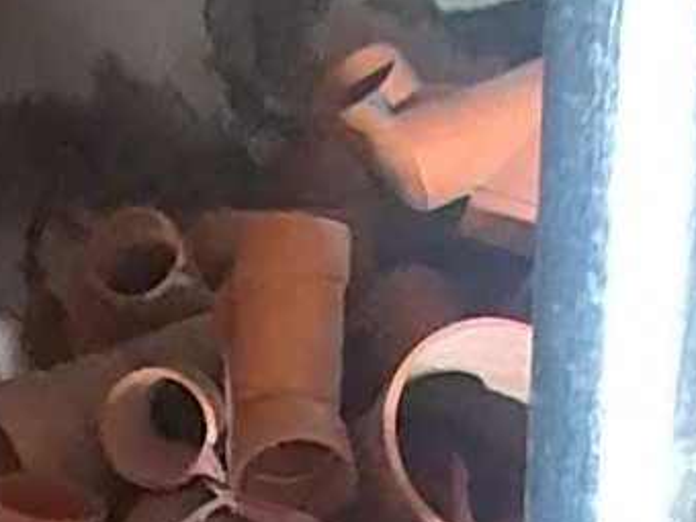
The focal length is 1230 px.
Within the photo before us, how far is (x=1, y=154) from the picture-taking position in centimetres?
132.5

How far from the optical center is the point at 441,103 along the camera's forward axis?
78.0 cm

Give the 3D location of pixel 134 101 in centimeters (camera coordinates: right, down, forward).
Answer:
(-20.9, -15.6, 119.3)

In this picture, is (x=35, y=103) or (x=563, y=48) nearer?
(x=563, y=48)

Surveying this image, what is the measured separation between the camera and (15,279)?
1354 millimetres

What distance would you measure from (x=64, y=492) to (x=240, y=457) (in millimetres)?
104

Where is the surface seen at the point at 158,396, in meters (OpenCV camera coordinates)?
(-0.124, 0.088, 0.802)

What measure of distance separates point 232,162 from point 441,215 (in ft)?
1.20

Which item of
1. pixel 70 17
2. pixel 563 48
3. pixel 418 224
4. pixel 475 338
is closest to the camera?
pixel 563 48

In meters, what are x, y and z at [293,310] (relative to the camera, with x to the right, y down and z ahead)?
(-0.029, 0.026, 0.664)

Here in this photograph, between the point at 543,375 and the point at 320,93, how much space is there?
790mm

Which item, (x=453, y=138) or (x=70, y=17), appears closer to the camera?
(x=453, y=138)

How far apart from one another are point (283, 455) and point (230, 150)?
54.4 cm

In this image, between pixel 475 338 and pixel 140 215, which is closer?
pixel 475 338

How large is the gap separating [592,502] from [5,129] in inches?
44.64

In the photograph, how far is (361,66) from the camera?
0.84 meters

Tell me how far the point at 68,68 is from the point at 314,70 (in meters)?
0.32

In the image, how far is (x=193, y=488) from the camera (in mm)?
643

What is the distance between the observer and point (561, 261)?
277 mm

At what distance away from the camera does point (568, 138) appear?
0.26 metres

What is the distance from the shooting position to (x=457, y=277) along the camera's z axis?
0.80m

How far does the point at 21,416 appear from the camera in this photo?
2.276 ft

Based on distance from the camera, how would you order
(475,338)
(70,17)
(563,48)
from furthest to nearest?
(70,17), (475,338), (563,48)
